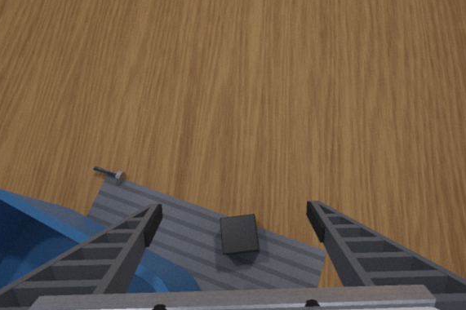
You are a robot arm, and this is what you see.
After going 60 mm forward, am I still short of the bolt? Yes
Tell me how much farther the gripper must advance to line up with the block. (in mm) Around 75 mm
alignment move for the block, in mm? 3 mm to the right, 56 mm down
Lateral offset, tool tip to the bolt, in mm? 101 mm to the left
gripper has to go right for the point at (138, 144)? No
